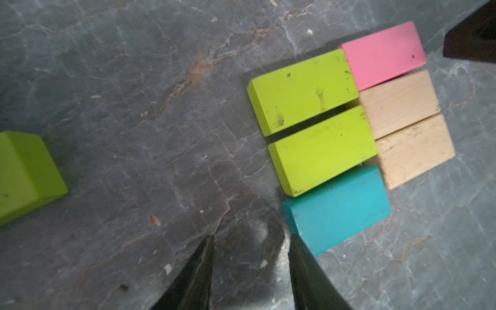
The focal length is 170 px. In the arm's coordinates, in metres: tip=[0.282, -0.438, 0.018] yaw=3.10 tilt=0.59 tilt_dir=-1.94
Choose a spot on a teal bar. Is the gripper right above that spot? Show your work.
Teal bar: at (338, 209)
Where the gripper would land: (248, 244)
Gap right in the image ~ 0.048 m
Gap up in the image ~ 0.019 m
Image right, in the arm's axes = (cos(yaw), sin(yaw)) = (cos(3.10), sin(3.10)) = (-0.999, 0.042)
Image up, in the arm's axes = (-sin(yaw), cos(yaw)) = (-0.042, -0.999)
Move = gap right * image right + gap up * image up = 0.048 * (-0.999, 0.042) + 0.019 * (-0.042, -0.999) = (-0.049, -0.017) m
Goal = tip + move = (0.282, -0.438) + (-0.049, -0.017) = (0.233, -0.455) m
Distance to move = sqrt((-0.049)**2 + (-0.017)**2) = 0.052 m
Lined up (within 0.02 m)? 0.052 >= 0.02, so no
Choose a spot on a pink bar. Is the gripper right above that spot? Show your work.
Pink bar: at (384, 53)
Where the gripper would land: (248, 244)
Gap right in the image ~ 0.085 m
Gap up in the image ~ 0.109 m
Image right, in the arm's axes = (cos(yaw), sin(yaw)) = (cos(3.10), sin(3.10)) = (-0.999, 0.042)
Image up, in the arm's axes = (-sin(yaw), cos(yaw)) = (-0.042, -0.999)
Move = gap right * image right + gap up * image up = 0.085 * (-0.999, 0.042) + 0.109 * (-0.042, -0.999) = (-0.089, -0.105) m
Goal = tip + move = (0.282, -0.438) + (-0.089, -0.105) = (0.193, -0.543) m
Distance to move = sqrt((-0.089)**2 + (-0.105)**2) = 0.138 m
Lined up (within 0.02 m)? 0.138 >= 0.02, so no
